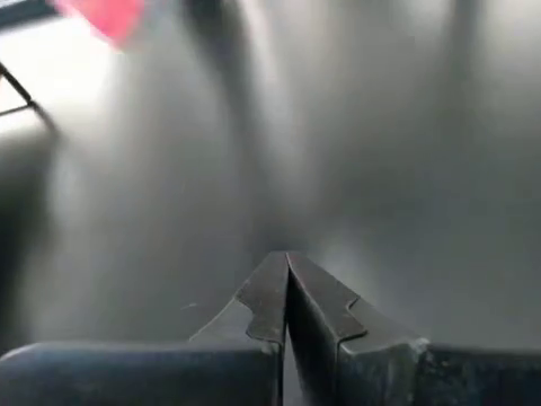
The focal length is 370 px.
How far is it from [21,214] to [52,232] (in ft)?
0.12

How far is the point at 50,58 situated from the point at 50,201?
0.654 ft

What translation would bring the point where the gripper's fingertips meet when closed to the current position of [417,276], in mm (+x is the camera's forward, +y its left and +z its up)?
(68, -65, -15)

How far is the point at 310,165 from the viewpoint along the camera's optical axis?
0.745 ft

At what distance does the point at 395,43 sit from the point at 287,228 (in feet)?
0.57

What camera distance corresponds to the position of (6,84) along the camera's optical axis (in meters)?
0.35

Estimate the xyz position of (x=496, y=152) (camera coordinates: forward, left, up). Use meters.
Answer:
(0.210, -0.127, 0.028)

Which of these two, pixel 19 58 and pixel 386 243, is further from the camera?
pixel 19 58

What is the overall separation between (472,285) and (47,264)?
0.24 m

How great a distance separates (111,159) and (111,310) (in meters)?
0.12

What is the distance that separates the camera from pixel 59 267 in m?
0.22

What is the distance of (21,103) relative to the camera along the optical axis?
1.063ft

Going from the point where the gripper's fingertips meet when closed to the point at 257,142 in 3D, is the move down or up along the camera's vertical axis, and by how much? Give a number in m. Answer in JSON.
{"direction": "up", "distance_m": 0.060}

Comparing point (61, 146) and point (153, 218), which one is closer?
point (153, 218)

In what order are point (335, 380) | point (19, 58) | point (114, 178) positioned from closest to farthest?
1. point (335, 380)
2. point (114, 178)
3. point (19, 58)

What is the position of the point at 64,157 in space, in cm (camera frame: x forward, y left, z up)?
(27.2, 15.8, 3.5)

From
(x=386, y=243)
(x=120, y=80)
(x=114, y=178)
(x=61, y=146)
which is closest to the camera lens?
(x=386, y=243)

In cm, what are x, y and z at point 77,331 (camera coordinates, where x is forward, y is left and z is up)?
(19.1, 10.4, -6.9)

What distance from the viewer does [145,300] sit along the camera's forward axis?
0.19 m

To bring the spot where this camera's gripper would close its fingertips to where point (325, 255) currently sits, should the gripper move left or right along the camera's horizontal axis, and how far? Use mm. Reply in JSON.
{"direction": "right", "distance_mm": 23}

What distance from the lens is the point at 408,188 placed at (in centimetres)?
20.6

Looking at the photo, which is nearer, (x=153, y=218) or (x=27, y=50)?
(x=153, y=218)

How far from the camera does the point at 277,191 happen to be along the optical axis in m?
0.22

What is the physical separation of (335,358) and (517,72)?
0.845 ft

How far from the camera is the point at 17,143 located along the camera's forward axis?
293 millimetres

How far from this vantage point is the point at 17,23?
16.77 inches

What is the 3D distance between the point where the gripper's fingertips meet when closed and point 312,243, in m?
0.09
